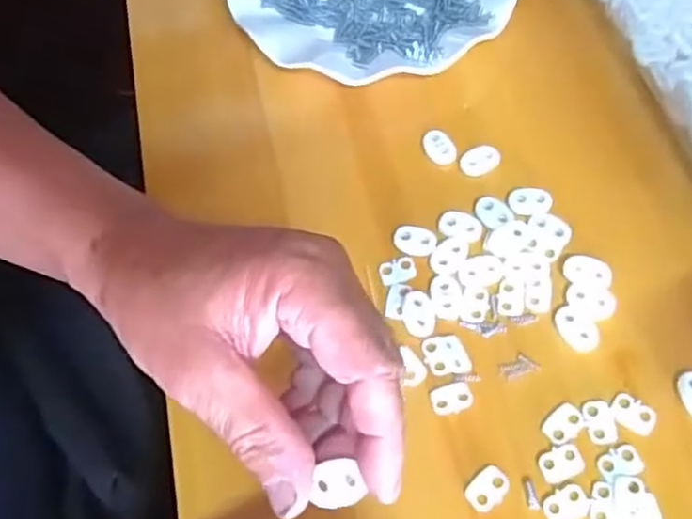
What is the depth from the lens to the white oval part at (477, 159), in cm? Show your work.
Edge pixels: (459, 160), (501, 160)
Real size across the line of sight ≈ 2.3 cm
Size in the image = 501 - 459 = 42 px
Focal length ≈ 700 px
Depth = focal length * real size / size in the image = 700 * 2.3 / 42 = 38.3 cm
